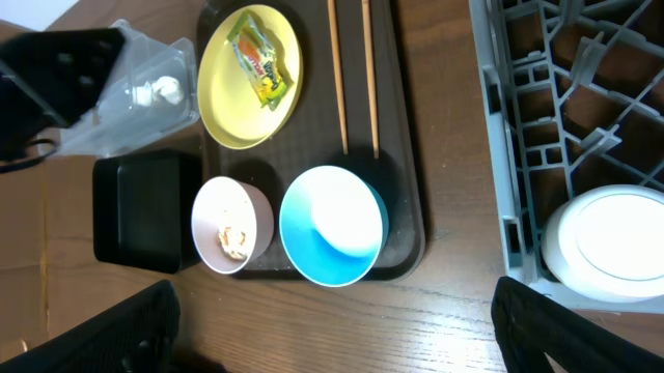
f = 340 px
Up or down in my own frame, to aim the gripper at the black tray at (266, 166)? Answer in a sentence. In gripper coordinates, the vertical direction toward the black tray at (266, 166) is down.
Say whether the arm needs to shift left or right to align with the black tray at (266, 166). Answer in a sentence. Relative to my fingers, the black tray at (266, 166) is on my left.
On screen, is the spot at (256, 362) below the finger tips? Yes.
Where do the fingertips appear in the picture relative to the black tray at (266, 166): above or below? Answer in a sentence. The fingertips appear below the black tray at (266, 166) in the picture.
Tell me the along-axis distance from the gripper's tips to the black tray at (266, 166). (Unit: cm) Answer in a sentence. The fingertips would draw even with the black tray at (266, 166) after a forward move of 33.7 cm.
